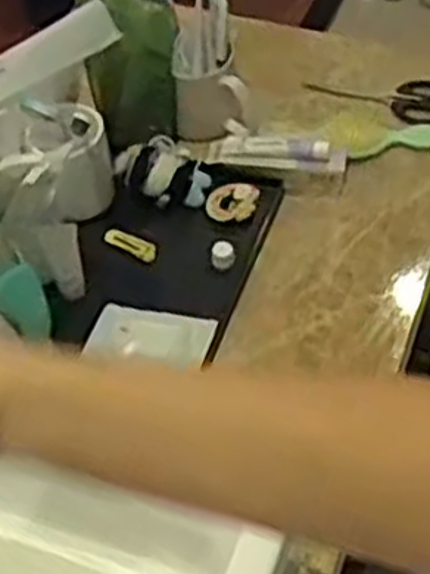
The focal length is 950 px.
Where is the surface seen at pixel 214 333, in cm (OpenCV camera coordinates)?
(0.0, 4.0, 82.8)

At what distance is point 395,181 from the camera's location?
36.34 inches

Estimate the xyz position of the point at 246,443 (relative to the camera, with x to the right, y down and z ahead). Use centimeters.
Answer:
(1.2, 5.8, 35.8)

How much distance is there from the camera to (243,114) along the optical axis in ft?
3.17

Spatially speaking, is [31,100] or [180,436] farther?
[31,100]

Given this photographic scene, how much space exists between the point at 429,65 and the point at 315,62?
0.413 ft

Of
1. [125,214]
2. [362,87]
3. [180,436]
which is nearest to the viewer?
[180,436]

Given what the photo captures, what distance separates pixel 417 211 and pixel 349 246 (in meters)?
0.08

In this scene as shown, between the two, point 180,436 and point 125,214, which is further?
point 125,214

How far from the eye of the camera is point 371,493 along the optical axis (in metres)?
0.35

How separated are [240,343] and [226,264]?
0.257ft

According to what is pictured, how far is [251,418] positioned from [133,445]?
45mm

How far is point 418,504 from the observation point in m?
0.35

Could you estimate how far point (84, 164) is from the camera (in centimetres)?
87.0

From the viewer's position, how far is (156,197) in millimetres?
909

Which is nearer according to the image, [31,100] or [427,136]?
[31,100]

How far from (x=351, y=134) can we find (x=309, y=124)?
0.217 ft

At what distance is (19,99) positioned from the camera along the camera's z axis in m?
0.81

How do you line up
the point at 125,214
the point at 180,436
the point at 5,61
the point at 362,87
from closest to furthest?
the point at 180,436
the point at 5,61
the point at 125,214
the point at 362,87

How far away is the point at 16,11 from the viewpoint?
6.755ft

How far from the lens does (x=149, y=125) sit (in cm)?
96.7

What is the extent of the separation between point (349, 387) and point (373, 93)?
69.9cm

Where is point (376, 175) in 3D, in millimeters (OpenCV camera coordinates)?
(159, -110, 926)
